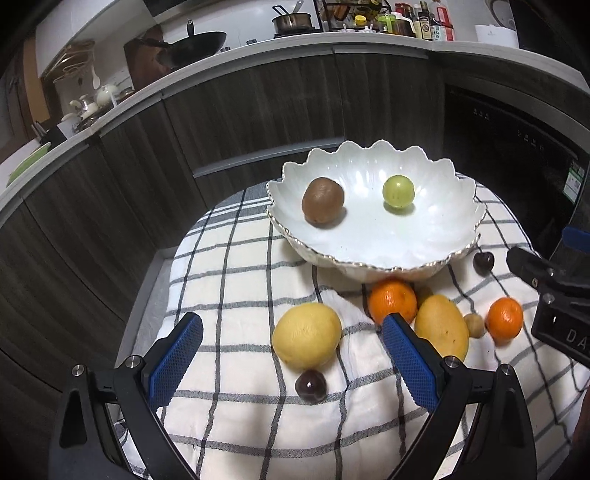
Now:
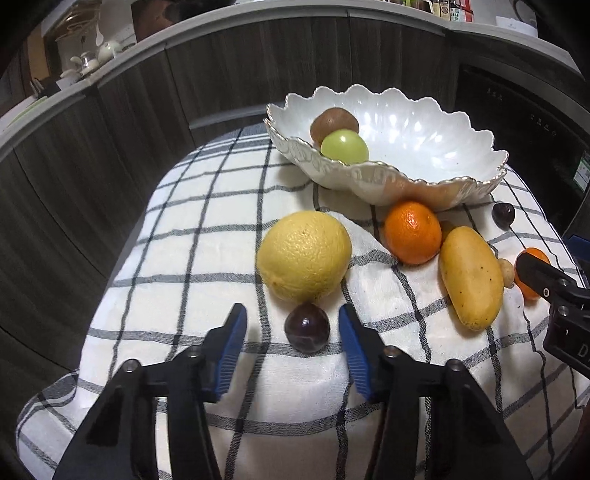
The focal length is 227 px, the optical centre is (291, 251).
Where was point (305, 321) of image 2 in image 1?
[309, 384]
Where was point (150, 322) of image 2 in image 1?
[192, 383]
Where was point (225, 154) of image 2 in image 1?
[232, 223]
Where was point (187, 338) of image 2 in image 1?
[224, 395]
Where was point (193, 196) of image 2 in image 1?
[210, 270]
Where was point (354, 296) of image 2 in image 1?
[345, 359]
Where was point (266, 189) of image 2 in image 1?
[272, 265]
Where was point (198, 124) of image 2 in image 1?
[201, 173]
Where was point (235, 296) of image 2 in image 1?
[257, 363]
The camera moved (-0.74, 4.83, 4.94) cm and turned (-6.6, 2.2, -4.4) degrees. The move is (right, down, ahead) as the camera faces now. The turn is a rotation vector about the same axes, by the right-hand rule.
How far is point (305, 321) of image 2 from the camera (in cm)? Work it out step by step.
Same point in image 1: (309, 384)
Lens distortion: too large to triangulate
Depth ~ 11.7 cm
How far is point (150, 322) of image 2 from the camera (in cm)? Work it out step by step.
Same point in image 1: (192, 383)
Lens distortion: too large to triangulate
Depth ~ 14.6 cm
